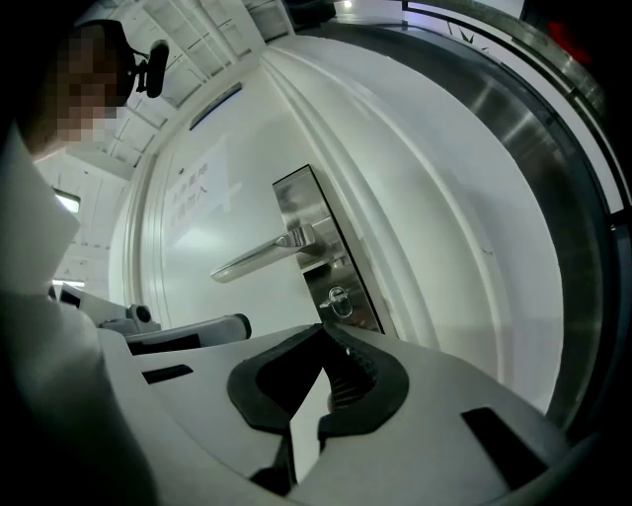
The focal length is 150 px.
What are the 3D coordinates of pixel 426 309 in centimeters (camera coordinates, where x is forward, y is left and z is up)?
(11.9, -10.3, -5.6)

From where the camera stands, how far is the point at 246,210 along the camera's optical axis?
0.24 metres

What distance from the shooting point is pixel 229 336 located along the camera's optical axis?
86 millimetres

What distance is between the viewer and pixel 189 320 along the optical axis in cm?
25.5

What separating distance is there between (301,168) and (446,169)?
194 millimetres

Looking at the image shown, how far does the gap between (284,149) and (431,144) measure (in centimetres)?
22.8

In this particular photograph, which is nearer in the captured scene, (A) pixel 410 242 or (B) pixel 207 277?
(A) pixel 410 242

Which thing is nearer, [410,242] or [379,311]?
[410,242]

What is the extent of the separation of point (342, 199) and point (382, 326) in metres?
0.17

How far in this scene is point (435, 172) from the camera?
11.5 cm

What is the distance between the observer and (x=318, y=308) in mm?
175

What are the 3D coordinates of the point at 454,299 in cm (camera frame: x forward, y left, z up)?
(10.8, -12.8, -4.6)

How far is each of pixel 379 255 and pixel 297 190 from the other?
0.485 ft

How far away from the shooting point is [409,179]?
5.09 inches

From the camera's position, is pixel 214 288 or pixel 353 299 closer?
pixel 353 299

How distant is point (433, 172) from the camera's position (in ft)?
0.38

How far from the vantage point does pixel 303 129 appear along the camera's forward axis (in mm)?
228

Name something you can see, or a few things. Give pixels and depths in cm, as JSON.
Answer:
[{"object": "key", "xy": [339, 300], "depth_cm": 16.8}]
